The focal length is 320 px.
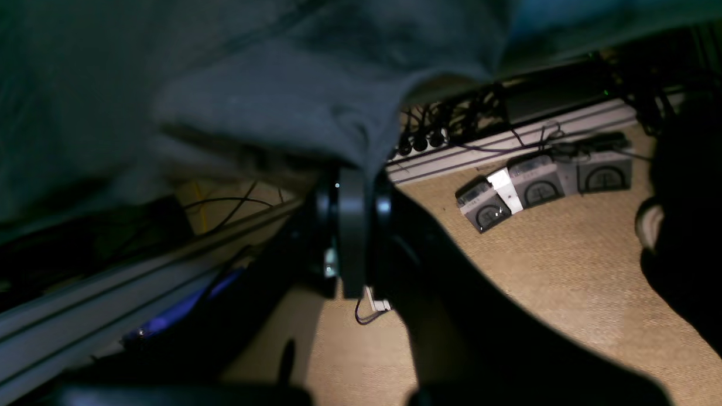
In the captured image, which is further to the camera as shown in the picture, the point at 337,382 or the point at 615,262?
the point at 337,382

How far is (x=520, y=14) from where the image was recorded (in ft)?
0.345

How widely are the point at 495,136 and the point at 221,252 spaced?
61.7 centimetres

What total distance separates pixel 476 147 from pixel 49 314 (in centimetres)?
75.9

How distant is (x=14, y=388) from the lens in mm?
262

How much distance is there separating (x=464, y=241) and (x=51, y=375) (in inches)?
31.84

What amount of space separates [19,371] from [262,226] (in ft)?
0.950

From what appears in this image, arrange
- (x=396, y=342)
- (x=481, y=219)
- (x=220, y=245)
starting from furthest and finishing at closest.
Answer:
(x=396, y=342) > (x=481, y=219) > (x=220, y=245)

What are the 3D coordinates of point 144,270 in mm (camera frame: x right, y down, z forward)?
(-240, 75, 355)

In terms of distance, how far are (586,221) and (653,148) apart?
7.84 inches

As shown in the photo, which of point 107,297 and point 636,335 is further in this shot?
point 636,335

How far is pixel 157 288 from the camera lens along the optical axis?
35.7cm

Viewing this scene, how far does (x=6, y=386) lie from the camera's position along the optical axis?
259 millimetres

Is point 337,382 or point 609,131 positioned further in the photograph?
point 337,382

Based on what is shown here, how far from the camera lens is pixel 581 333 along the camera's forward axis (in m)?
0.813

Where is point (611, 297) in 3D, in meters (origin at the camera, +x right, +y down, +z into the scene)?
(0.605, 0.229, 0.769)

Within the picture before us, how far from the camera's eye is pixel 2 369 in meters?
0.260

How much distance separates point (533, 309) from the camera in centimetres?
84.4

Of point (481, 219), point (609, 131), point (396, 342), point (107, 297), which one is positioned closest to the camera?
point (107, 297)

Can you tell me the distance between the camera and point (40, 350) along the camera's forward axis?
0.279 m

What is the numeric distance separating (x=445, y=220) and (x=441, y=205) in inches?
1.80

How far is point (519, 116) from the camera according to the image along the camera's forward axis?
2.295 feet

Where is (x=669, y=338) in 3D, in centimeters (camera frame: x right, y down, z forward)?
(72.7, 32.0, 74.3)
